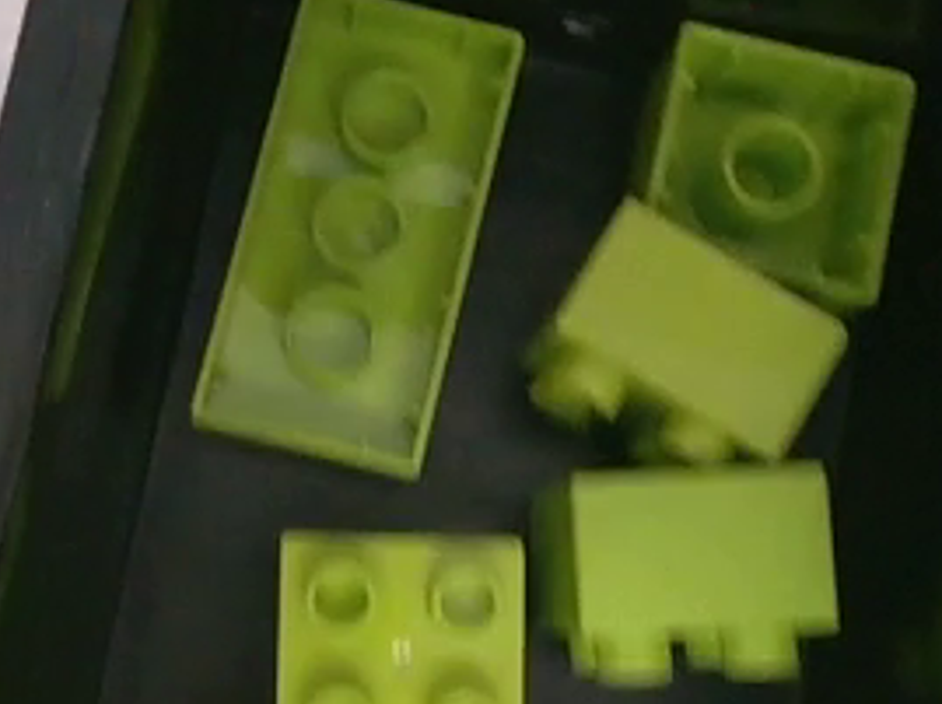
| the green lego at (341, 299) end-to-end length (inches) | 2.5 |
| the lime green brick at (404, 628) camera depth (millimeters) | 177 |
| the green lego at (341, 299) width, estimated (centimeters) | 3.1 |
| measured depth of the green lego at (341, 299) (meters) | 0.188 |
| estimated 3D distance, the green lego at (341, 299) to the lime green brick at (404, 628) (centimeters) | 4.5 |
